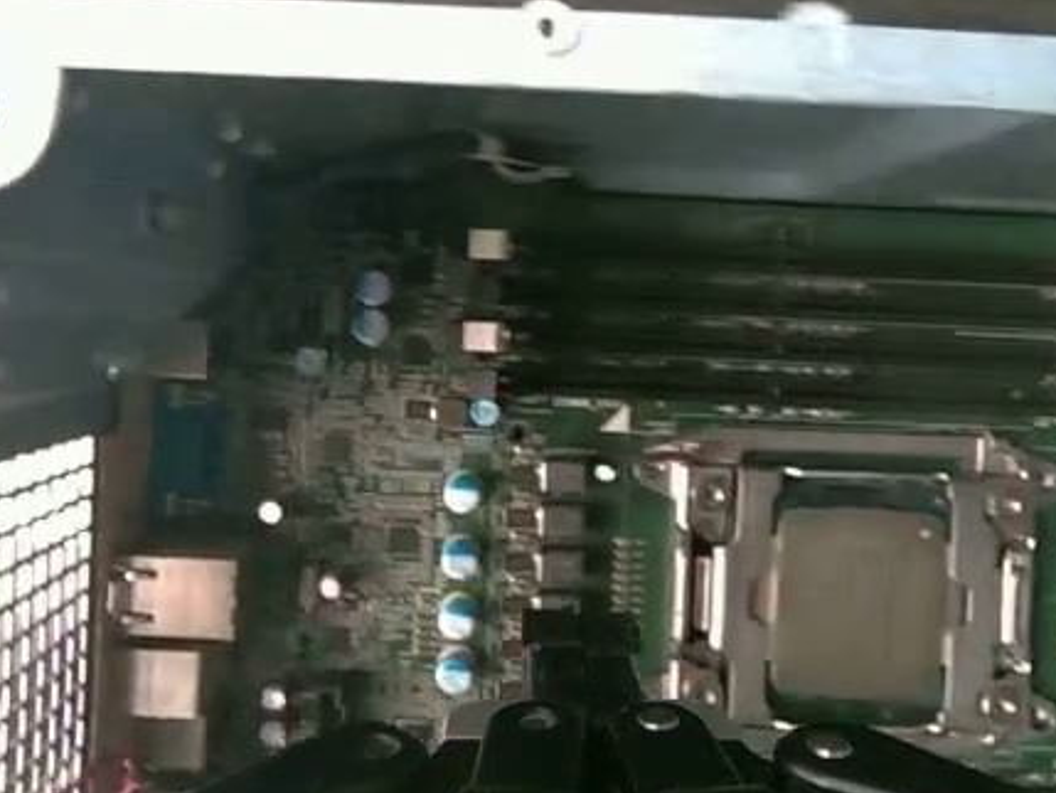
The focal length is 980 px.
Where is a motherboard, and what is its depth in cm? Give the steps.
Location: (946, 481)
Opposite edges: (725, 711), (760, 205)
Span in pixels = √((760 - 725)² + (711 - 205)²) = 507 px
Real span ≈ 11.8 cm
Depth = focal length · real span / span in pixels = 980 · 11.8 / 507 = 22.8 cm
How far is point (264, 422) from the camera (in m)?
0.231
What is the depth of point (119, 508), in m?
0.203
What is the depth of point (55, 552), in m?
0.178
